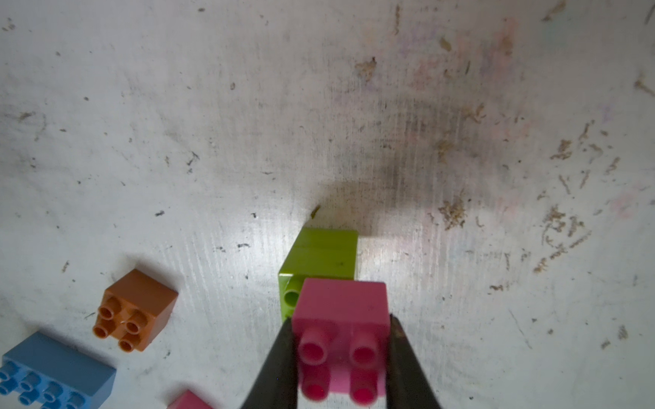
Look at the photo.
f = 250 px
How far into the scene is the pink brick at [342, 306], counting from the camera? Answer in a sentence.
The pink brick at [342, 306] sits 89 mm from the camera.
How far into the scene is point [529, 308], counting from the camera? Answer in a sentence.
Point [529, 308] sits 140 mm from the camera.
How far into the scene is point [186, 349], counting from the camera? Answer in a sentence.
Point [186, 349] sits 187 mm from the camera.
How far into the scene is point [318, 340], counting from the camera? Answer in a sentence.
Point [318, 340] sits 82 mm from the camera.
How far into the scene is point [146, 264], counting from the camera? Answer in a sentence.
Point [146, 264] sits 167 mm from the camera.
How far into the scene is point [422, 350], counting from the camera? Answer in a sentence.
Point [422, 350] sits 160 mm from the camera.
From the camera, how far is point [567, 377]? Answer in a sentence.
From the viewpoint of this photo, point [567, 377] is 152 mm away.
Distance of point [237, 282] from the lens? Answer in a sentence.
The image puts point [237, 282] at a depth of 162 mm.
